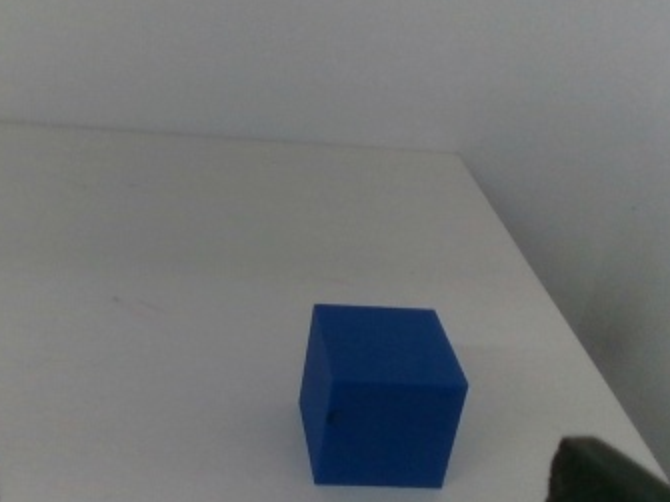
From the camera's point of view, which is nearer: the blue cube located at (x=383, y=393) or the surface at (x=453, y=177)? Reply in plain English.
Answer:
The blue cube located at (x=383, y=393) is closer.
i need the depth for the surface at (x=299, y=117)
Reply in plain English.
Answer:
Roughly 63.6 cm from the viewpoint.
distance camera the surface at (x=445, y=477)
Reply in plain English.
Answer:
About 35.1 cm.
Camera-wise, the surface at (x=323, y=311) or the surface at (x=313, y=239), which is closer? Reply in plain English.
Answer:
It's the surface at (x=323, y=311).
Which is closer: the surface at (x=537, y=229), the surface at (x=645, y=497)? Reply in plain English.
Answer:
Going with the surface at (x=645, y=497).
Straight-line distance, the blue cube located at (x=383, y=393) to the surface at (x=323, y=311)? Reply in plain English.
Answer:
roughly 4.7 cm
